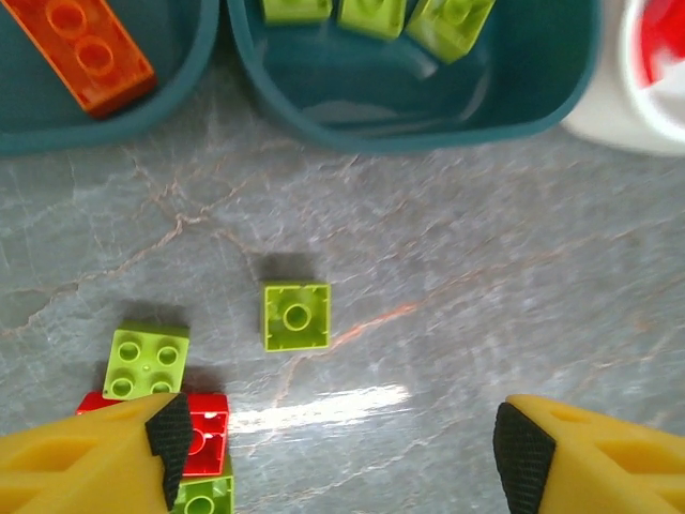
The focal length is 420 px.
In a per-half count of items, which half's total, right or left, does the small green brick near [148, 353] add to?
left
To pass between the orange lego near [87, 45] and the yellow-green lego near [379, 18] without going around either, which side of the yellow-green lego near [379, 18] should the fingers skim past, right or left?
left
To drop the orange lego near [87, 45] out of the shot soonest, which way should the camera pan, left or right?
right
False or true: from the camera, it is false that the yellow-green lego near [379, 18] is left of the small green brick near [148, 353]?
true
